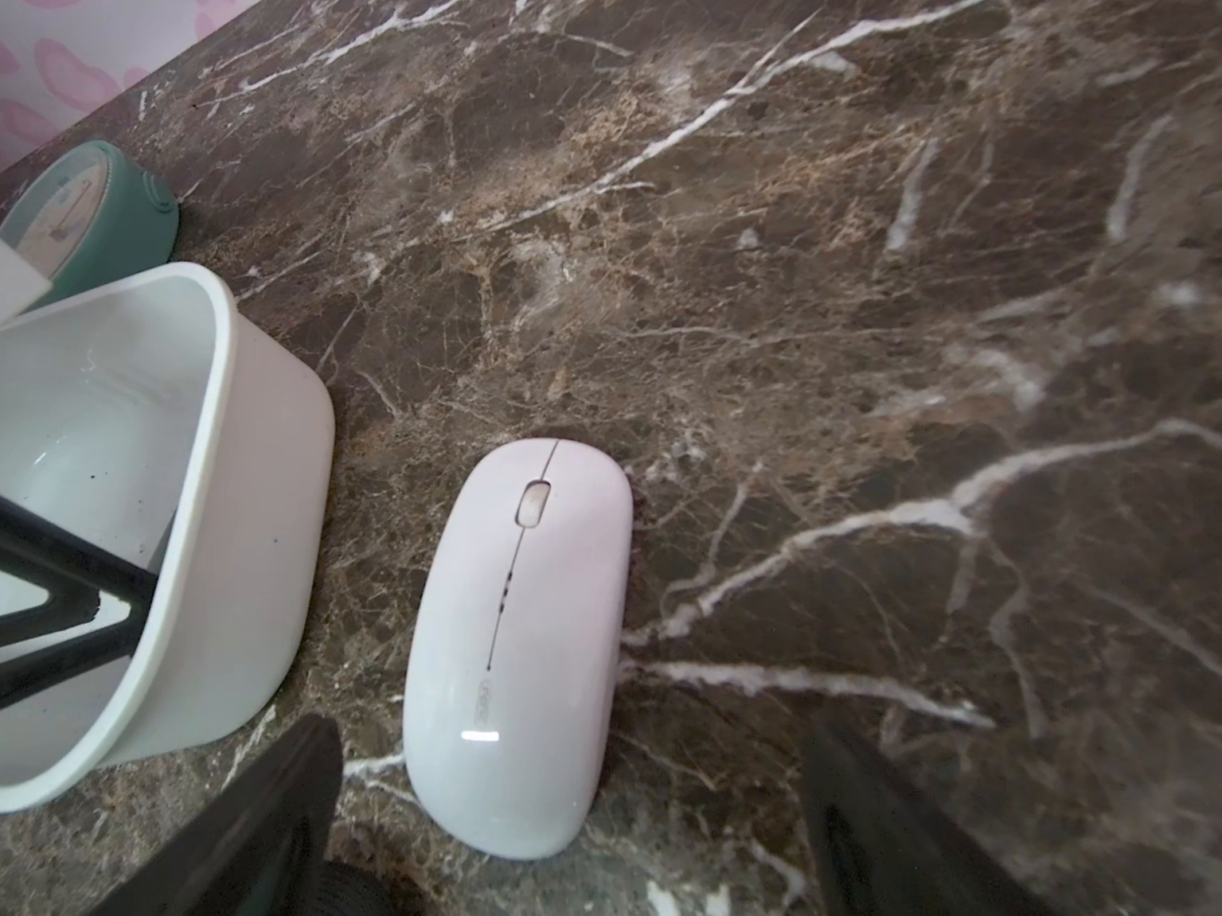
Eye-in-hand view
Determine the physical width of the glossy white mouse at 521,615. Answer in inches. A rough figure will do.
about 2 inches

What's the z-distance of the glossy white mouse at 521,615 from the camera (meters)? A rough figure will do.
about 0.14 meters

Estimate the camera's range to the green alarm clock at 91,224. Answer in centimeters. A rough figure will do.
about 31 centimeters

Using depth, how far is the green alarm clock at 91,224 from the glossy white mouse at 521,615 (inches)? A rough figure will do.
about 14 inches

